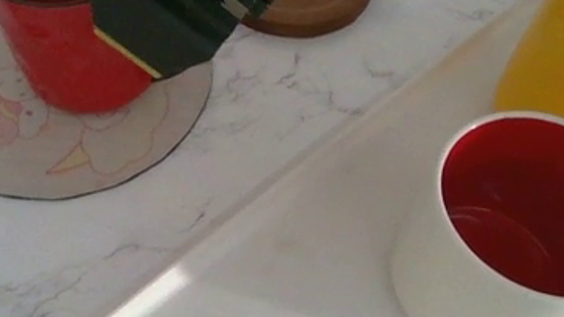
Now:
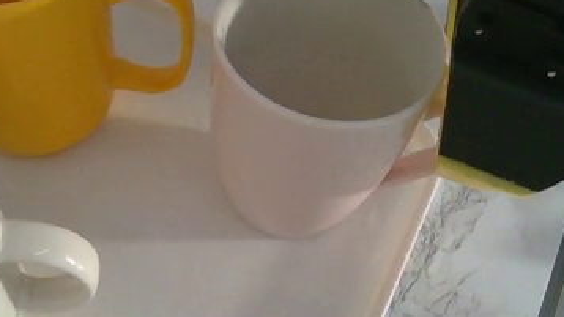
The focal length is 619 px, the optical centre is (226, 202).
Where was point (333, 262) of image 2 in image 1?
out of view
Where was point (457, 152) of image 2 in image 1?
moved
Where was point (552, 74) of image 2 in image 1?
moved
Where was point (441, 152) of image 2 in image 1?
moved
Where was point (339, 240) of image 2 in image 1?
out of view
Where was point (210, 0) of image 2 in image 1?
out of view
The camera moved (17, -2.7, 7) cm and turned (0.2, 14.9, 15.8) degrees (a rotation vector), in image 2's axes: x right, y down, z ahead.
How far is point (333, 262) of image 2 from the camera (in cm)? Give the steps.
Match in image 1: out of view, so can't triangulate
Estimated depth ~ 27.9 cm
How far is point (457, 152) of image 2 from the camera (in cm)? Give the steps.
Match in image 1: it moved, so can't triangulate
Estimated depth ~ 20.2 cm
